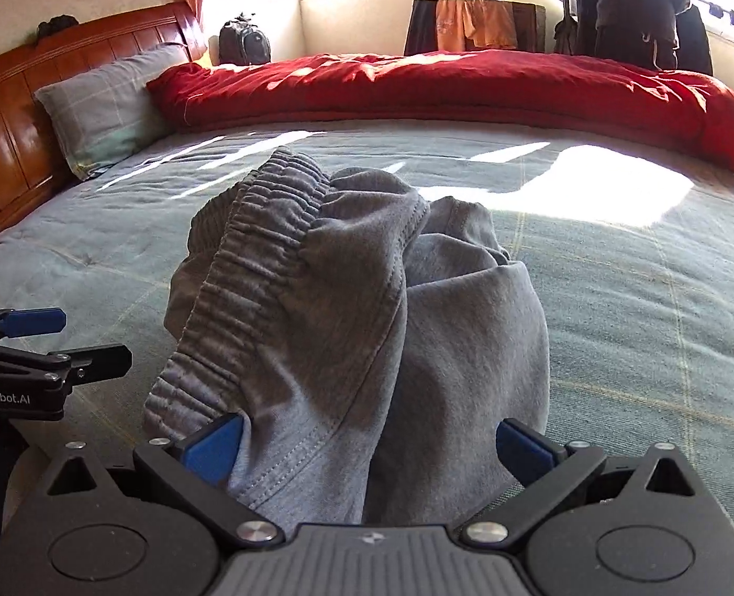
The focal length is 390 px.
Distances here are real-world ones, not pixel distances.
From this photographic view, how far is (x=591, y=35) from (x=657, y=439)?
1592 millimetres

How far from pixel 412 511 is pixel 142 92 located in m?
1.43

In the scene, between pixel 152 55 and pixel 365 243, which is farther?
pixel 152 55

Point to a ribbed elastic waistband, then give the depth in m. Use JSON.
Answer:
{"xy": [260, 261], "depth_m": 0.165}

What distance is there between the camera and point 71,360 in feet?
0.50

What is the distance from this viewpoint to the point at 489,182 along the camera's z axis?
0.48 metres

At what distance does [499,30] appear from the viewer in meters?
1.40

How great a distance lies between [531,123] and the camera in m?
0.72

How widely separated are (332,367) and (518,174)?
1.515ft

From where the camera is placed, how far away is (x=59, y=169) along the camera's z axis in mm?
910

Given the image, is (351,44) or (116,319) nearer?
(116,319)

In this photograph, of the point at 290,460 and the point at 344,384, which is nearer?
the point at 290,460

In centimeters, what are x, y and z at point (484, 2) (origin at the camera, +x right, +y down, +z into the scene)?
(52.2, -137.9, 135.3)

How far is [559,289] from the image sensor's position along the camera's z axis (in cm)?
29.5

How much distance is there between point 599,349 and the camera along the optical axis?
23.9cm

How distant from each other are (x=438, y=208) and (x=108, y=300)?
359 mm

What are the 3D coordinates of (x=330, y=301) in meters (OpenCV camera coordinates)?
(-0.015, 0.001, 0.162)

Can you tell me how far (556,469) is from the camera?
0.234 feet
